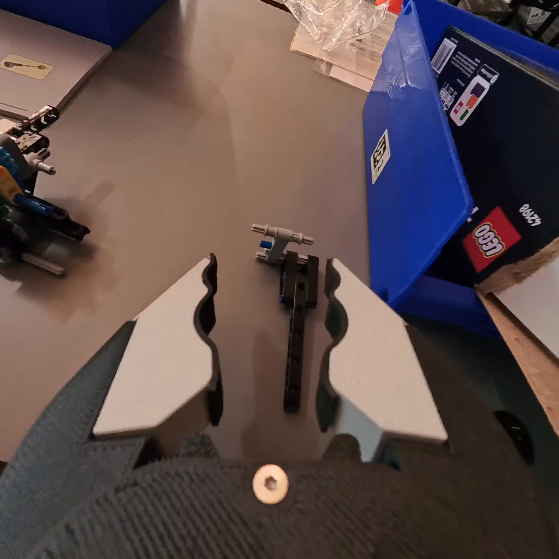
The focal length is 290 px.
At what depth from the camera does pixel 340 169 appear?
11.32 inches

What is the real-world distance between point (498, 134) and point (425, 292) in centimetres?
11.8

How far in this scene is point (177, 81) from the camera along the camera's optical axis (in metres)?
0.286

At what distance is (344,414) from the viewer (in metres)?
0.070

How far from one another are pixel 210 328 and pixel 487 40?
392mm

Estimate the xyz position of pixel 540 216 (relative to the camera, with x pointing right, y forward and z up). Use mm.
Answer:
(133, 151, 32)

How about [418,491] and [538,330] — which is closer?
[418,491]

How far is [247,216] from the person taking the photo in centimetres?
22.9

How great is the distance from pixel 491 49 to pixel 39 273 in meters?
0.345

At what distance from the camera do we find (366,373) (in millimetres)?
75

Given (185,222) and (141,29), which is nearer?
(185,222)

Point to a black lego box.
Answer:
(525, 163)

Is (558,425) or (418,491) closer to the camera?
(418,491)

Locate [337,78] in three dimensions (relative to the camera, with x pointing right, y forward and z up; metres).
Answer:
(0.072, 0.372, 0.252)

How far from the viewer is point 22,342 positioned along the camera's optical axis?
0.483 ft

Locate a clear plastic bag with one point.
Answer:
(331, 14)

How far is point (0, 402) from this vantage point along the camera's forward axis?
0.133 meters

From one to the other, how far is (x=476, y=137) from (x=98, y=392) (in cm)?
26.4

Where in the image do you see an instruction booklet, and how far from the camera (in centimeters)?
(2, 66), 23.0 centimeters

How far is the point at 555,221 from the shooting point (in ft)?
0.472
